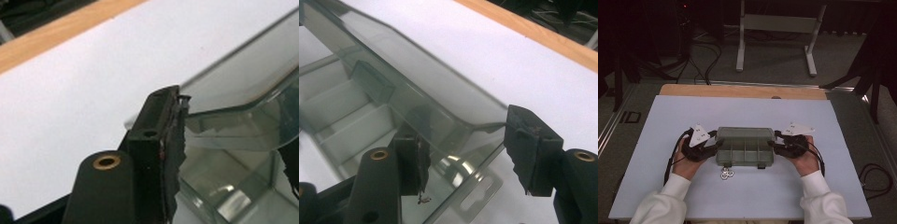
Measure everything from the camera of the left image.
Along the optical axis, what's the offset from point (163,121) to point (6,36) in meters? Round it. Just the number.
1.51
In terms of distance from the camera, does point (134,37) exceed point (100,108)? Write 1 for yes and 0 for no.
1
how far away is point (220,47) from the camera in this shot
[meters] Round it. Just the number.
0.29
What's the range from the camera to point (210,40) in meters? Round it. Just the number.
0.31
Depth to point (250,19), please. [meters] Round it. Just the number.
0.32
Length of the straight line joining point (250,19) and point (163,121) in meters? Round it. Just the number.
0.28
